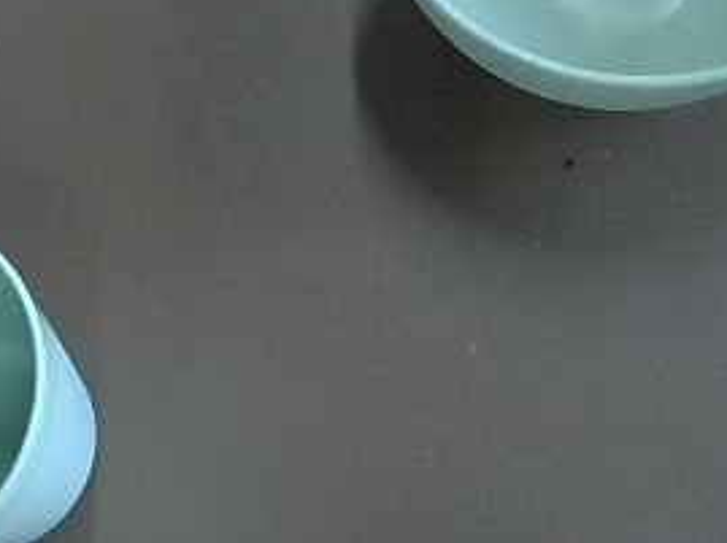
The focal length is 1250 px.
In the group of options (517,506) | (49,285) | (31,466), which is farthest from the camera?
(49,285)

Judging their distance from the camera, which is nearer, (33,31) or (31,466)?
(31,466)

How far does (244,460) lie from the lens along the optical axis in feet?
1.070

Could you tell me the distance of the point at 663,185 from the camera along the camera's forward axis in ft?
1.123

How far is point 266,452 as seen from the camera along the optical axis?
12.85 inches

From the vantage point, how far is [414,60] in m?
0.356

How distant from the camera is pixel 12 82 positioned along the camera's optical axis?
35.9cm

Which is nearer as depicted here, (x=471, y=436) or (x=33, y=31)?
(x=471, y=436)

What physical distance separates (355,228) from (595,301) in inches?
2.65

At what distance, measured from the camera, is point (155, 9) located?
14.30 inches

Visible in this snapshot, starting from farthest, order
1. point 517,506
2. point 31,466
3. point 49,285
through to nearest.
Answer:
point 49,285 > point 517,506 > point 31,466

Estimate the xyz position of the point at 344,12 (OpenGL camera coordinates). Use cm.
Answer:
(-0.6, 7.5, -36.1)

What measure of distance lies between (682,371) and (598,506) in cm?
4.2

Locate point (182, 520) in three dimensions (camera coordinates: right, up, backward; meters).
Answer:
(-0.047, -0.064, -0.323)

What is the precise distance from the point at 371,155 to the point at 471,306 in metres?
0.051

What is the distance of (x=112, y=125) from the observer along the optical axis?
0.354 metres

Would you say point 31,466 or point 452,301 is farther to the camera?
point 452,301

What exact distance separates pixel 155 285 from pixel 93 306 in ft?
0.059

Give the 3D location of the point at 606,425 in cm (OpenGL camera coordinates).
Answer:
(6.2, -4.0, -32.5)

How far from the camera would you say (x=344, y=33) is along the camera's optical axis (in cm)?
35.9

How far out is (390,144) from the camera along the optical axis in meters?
0.349

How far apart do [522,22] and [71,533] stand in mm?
182

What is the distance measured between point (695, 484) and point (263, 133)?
14.9 centimetres
